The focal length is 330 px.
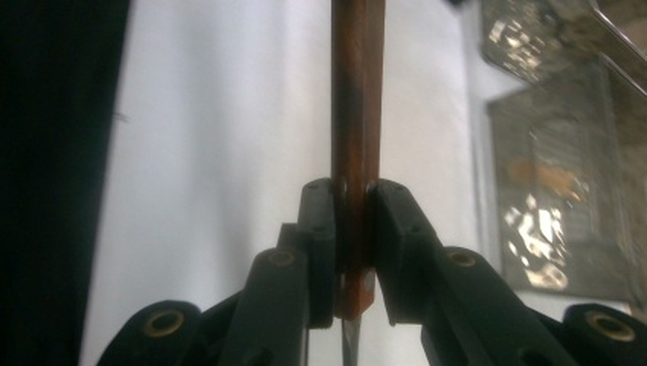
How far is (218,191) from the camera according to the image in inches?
5.38

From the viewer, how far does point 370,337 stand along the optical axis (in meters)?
0.17

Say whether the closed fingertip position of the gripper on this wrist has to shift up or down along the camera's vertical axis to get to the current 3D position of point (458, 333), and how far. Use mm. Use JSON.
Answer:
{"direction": "down", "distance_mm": 19}

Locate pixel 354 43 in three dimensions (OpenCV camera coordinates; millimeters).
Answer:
(7, -32, 77)

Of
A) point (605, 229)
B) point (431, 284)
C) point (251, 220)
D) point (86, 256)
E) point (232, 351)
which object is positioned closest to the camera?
point (232, 351)

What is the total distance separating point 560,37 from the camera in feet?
0.78

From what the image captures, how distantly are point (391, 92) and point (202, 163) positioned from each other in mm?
125

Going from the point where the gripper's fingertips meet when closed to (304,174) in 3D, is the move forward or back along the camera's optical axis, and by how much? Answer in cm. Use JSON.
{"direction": "forward", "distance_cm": 4.9}

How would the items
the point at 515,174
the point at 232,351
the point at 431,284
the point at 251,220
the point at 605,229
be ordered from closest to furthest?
the point at 232,351 → the point at 431,284 → the point at 251,220 → the point at 605,229 → the point at 515,174

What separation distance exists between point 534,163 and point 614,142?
0.145 feet

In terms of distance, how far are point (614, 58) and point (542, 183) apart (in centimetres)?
13.6

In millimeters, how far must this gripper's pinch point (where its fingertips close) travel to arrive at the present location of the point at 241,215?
52

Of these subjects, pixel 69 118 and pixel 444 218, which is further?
pixel 444 218

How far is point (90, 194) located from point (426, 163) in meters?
0.18

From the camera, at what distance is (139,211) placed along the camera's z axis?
12.0 centimetres

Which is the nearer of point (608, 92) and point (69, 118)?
point (69, 118)

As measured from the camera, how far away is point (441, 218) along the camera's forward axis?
216mm

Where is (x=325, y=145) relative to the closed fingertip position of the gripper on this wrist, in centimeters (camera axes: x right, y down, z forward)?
(-0.7, -2.6, 5.8)

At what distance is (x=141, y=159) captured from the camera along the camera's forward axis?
0.400 feet

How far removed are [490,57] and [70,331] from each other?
1.031 feet

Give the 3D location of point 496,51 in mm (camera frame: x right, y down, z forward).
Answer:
(139, -106, 265)

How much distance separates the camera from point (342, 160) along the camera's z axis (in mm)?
87

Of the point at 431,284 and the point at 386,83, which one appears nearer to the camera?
the point at 431,284

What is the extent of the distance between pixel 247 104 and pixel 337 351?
12.3cm

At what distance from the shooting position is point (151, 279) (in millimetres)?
119

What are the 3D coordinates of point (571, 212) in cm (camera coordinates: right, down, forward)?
(15.6, 1.9, 20.6)

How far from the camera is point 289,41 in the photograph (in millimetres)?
166
